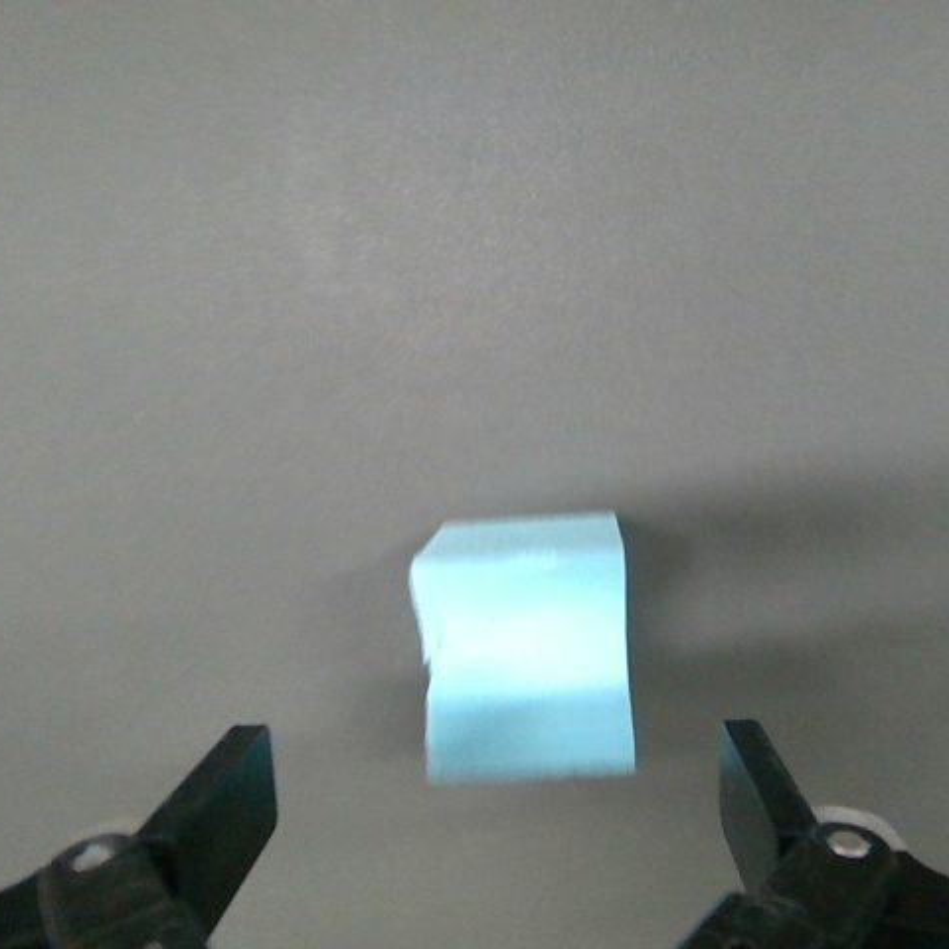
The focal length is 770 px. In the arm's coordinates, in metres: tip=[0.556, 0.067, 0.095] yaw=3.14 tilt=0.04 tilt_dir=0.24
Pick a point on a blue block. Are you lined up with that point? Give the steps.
Blue block: pixel (526, 649)
Going straight down, the gripper lands at: (516, 695)
Gap right in the image ≈ 0.004 m
Gap up in the image ≈ 0.012 m
Image right, in the arm's axes = (cos(yaw), sin(yaw)) = (cos(3.14), sin(3.14)) = (-1.000, 0.002)
Image up, in the arm's axes = (-sin(yaw), cos(yaw)) = (-0.002, -1.000)
Move = gap right × image right + gap up × image up = 0.004 × (-1.000, 0.002) + 0.012 × (-0.002, -1.000) = (-0.004, -0.012) m
New position = tip + move = (0.556, 0.067) + (-0.004, -0.012) = (0.552, 0.055) m
Length of the move = √((-0.004)² + (-0.012)²) = 0.013 m
Lined up (within 0.02 m)? 0.013 < 0.02, so yes
